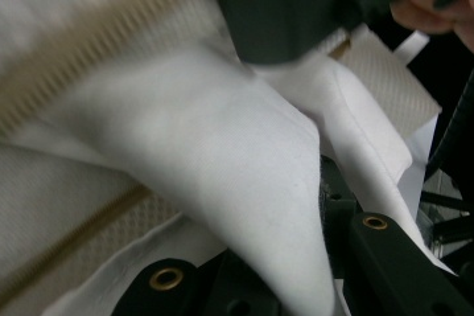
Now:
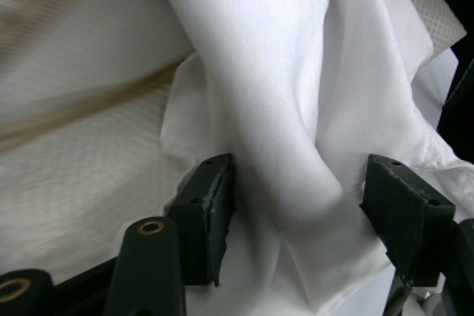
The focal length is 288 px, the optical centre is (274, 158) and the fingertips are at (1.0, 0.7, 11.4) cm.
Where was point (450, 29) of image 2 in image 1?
[423, 111]
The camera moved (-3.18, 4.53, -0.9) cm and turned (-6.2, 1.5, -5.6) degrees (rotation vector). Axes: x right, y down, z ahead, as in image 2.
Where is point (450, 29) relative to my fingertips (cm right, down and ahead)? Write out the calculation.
Match in image 1: (423, 111)
Lens distortion: small
Corrected for the turn = (423, 111) rotated by (6.2, -1.5, 5.6) degrees = (422, 94)
Shift in y = 94 - 29 = 65 px
Pixels from centre = 94 - 158 = -64 px
Depth = (focal length * move down - pixels from centre * move ahead) / shift = (288 * 4.53 - (-64) * (-0.9)) / 65 = (1304.64 - 57.6) / 65 = 1247.04 / 65 = 19.2 cm
Right of the camera ≈ 11.9 cm
Down from the camera ≈ -8.7 cm
From the fingertips = (right, down, depth) - fingertips = (11.9, -8.7, 19.2) - (1.0, 0.7, 11.4) = (10.9, -9.4, 7.8) cm
Would the fingertips close on that exact spot? no
